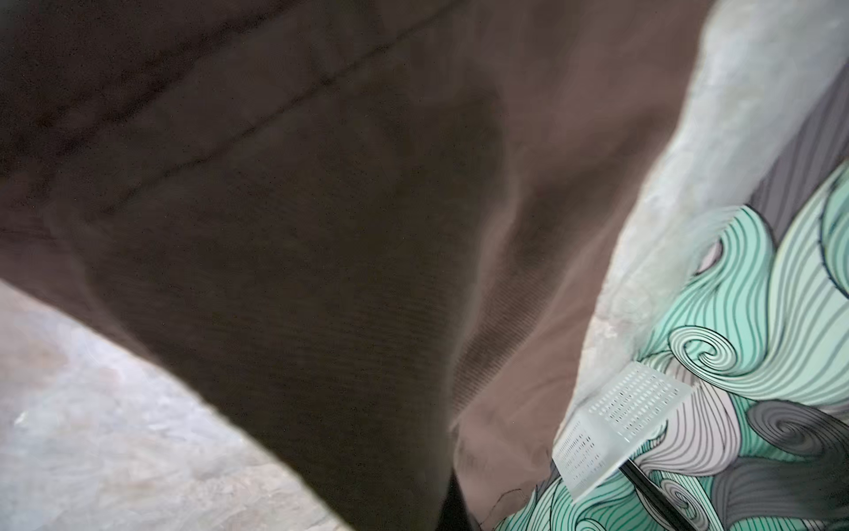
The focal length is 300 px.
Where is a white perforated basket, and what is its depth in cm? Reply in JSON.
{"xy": [614, 421], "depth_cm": 56.9}
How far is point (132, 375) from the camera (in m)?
0.086
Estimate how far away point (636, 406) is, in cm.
57.8
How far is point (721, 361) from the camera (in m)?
0.548
